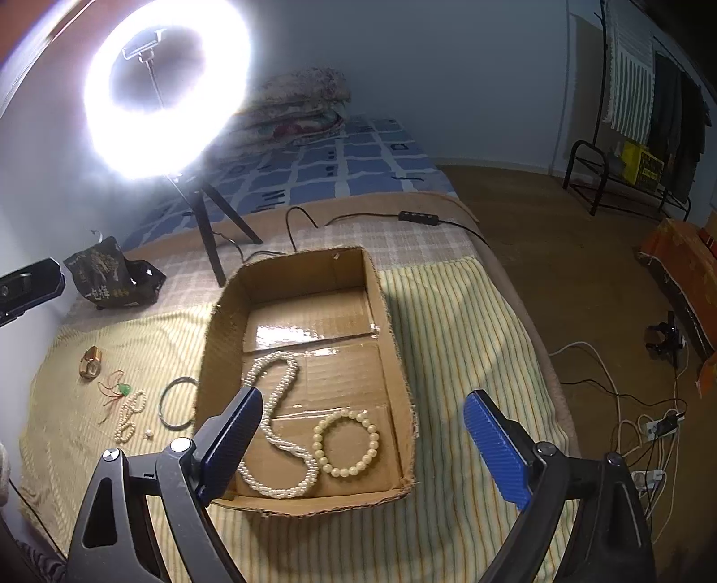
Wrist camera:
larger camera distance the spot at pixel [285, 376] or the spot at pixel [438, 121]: the spot at pixel [438, 121]
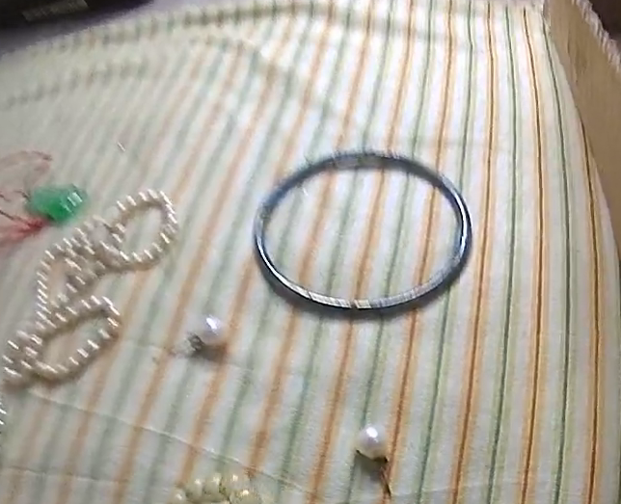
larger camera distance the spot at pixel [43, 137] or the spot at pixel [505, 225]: the spot at pixel [43, 137]
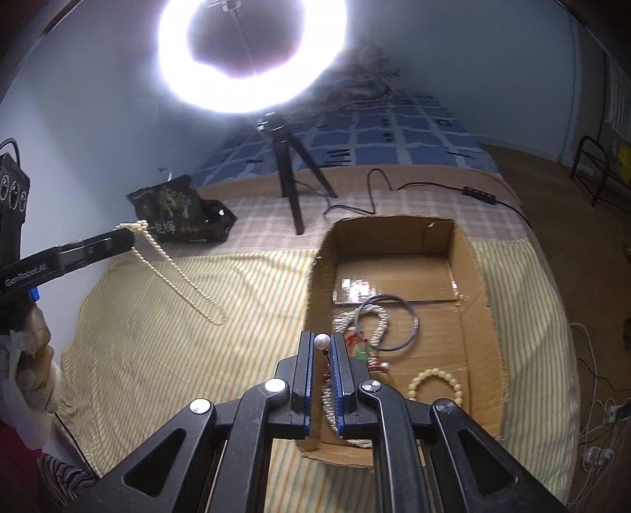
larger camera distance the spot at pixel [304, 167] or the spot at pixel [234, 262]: the spot at pixel [304, 167]
